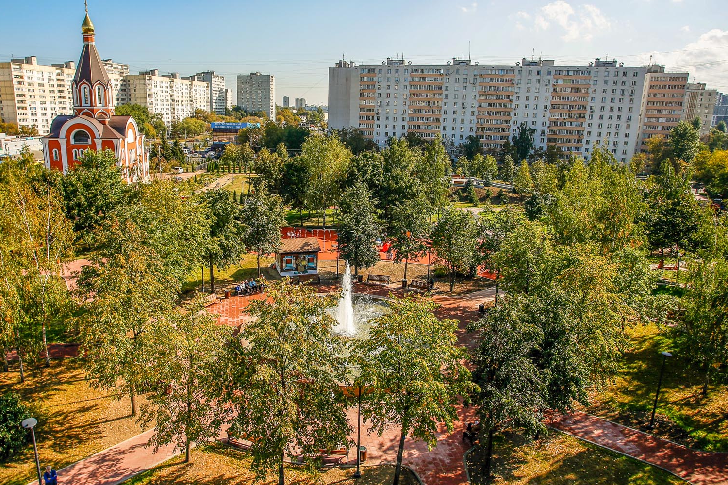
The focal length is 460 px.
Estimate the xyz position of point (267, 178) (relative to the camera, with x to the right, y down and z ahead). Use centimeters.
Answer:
(-1011, -669, 4736)

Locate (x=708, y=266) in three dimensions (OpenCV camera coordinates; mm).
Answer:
(14114, 964, 20226)

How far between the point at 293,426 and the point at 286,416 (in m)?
0.45

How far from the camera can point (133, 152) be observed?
50.4m

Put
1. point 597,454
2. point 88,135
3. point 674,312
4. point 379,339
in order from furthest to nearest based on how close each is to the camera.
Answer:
point 88,135 → point 674,312 → point 597,454 → point 379,339

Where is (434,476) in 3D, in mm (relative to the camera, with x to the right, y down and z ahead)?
(2246, 7623, 15571)

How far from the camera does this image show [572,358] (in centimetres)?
1557

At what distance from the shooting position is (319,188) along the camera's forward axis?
4688 centimetres

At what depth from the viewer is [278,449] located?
1237 centimetres

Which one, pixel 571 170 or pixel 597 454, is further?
pixel 571 170

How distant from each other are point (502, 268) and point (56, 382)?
21.2m

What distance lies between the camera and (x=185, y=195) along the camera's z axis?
3043 centimetres

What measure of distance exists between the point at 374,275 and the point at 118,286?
1928cm

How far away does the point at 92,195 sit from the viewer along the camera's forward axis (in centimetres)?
3431

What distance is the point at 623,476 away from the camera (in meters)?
16.0

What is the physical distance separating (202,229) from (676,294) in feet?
91.2

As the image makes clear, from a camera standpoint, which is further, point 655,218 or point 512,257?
point 655,218

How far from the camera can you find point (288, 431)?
11.9 meters

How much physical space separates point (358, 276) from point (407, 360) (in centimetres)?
2025

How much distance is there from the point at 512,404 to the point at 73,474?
13808 millimetres

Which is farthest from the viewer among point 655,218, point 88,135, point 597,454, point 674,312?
point 88,135

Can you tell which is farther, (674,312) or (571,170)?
(571,170)

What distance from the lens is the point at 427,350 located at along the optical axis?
43.9 feet
